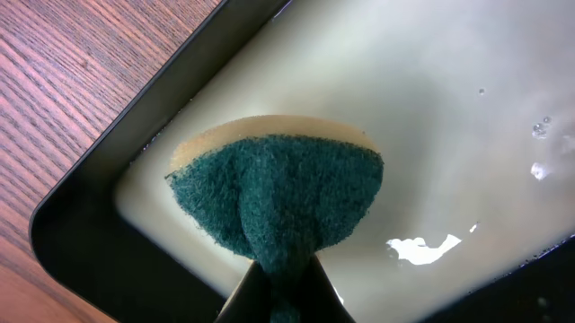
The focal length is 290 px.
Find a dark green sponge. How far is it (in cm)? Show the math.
Position in the image: (276, 192)
Endpoints: (230, 250), (359, 146)
Size in the image = sqrt((359 - 230)**2 + (250 - 146)**2) = 166 px
Physical size ~ 4.6 cm
Depth = focal length * physical size / size in the image = 290 * 4.6 / 166 = 8.0 cm
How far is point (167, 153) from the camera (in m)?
0.133
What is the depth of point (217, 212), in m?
0.080
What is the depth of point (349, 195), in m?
0.082
